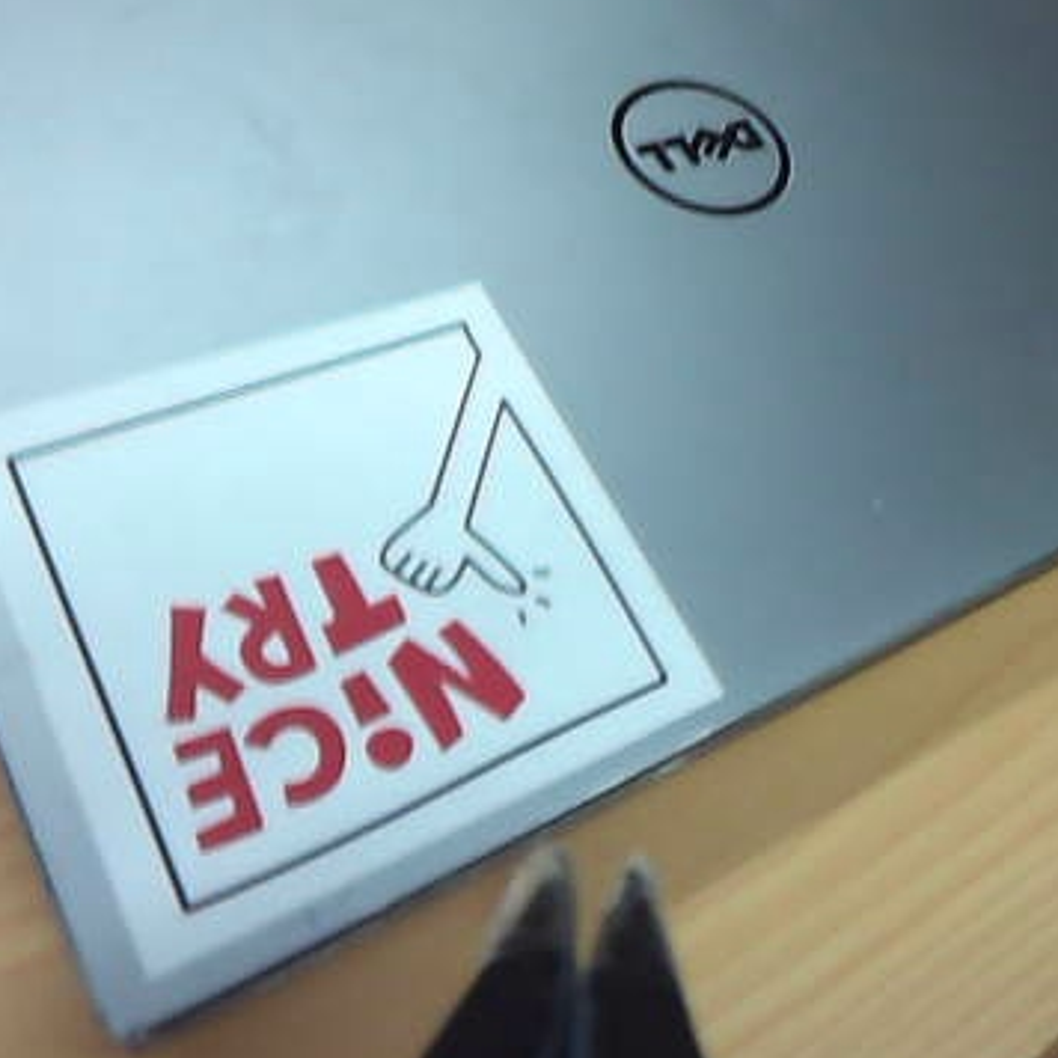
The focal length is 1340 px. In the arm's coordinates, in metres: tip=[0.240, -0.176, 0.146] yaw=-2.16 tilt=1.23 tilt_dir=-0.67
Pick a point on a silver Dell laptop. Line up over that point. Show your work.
Silver Dell laptop: pixel (474, 304)
Going straight down, the gripper lands: below the picture
Gap right in the picture ≈ -0.019 m
Gap up in the picture ≈ 0.141 m
Picture right, in the arm's axes = (cos(yaw), sin(yaw)) = (cos(-2.16), sin(-2.16)) = (-0.556, -0.831)
Picture up, in the arm's axes = (-sin(yaw), cos(yaw)) = (0.831, -0.556)
Move = gap right × picture right + gap up × picture up = -0.019 × (-0.556, -0.831) + 0.141 × (0.831, -0.556) = (0.128, -0.063) m
Target = tip + move = (0.240, -0.176) + (0.128, -0.063) = (0.368, -0.239) m
Distance to move = √(0.128² + (-0.063)²) = 0.143 m
Already lined up (within 0.02 m)? 0.143 ≥ 0.02, so no
